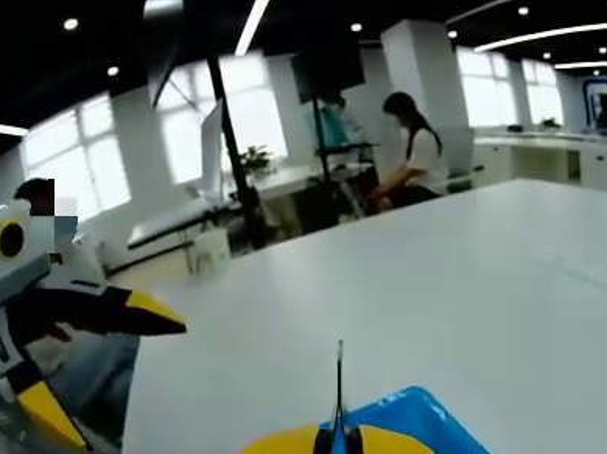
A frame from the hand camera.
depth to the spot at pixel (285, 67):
4051 millimetres.
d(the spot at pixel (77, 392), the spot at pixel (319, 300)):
742 millimetres.
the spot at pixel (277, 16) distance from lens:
3370 millimetres.
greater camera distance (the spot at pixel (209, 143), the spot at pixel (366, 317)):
The spot at pixel (209, 143).
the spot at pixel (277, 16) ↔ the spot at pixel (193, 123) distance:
1677 millimetres.
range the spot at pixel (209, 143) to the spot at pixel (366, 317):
678 millimetres.
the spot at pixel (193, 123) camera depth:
3877 millimetres.
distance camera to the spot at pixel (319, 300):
441 millimetres.
